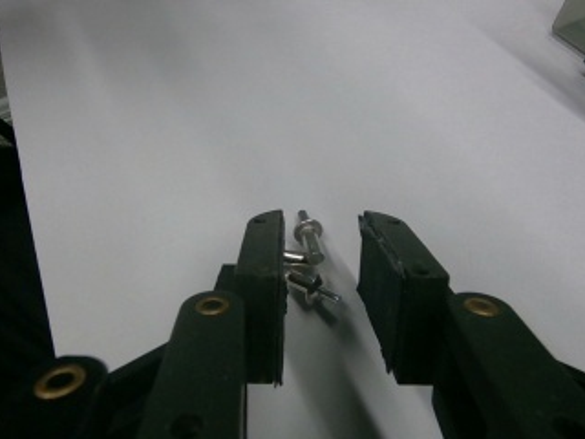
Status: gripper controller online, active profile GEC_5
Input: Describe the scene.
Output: A dark two-fingered gripper is open above a pale, smooth surface. A few small shiny metal pieces that look like screws or rivets lie between its fingers. The corner of a greyish object shows at the upper right, and there is a dark area along the left edge.
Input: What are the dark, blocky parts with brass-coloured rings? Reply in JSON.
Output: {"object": "gripper fingers"}
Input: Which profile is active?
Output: The active profile is GEC_5.
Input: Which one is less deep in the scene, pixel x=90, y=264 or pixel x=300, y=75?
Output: pixel x=90, y=264
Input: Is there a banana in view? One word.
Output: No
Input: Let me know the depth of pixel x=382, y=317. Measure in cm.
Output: ~7.9 cm
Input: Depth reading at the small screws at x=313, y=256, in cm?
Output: ~11.7 cm
